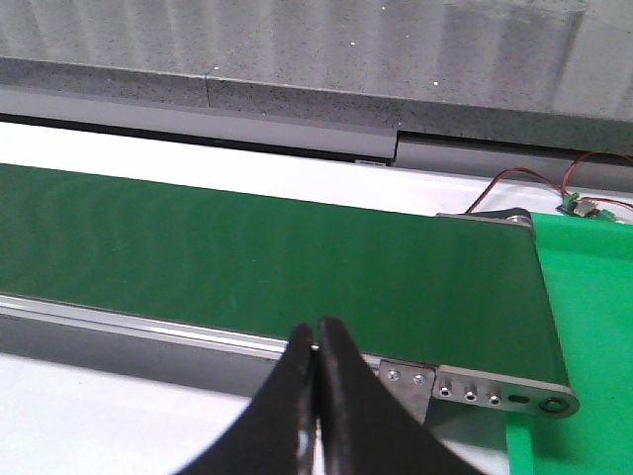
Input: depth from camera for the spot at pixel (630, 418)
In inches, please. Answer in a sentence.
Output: The spot at pixel (630, 418) sits 13.4 inches from the camera.
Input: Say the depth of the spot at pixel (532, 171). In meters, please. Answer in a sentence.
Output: The distance between the lens and the spot at pixel (532, 171) is 0.566 meters.
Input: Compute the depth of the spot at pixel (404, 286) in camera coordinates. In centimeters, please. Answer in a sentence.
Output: The depth of the spot at pixel (404, 286) is 34.6 centimeters.
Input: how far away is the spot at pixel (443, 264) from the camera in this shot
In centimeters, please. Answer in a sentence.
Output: The distance from the camera to the spot at pixel (443, 264) is 36.3 centimeters.
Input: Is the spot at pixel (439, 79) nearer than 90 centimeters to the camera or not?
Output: yes
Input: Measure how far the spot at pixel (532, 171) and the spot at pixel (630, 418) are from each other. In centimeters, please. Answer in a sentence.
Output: Measured in 3D, the distance from the spot at pixel (532, 171) to the spot at pixel (630, 418) is 30.1 centimeters.
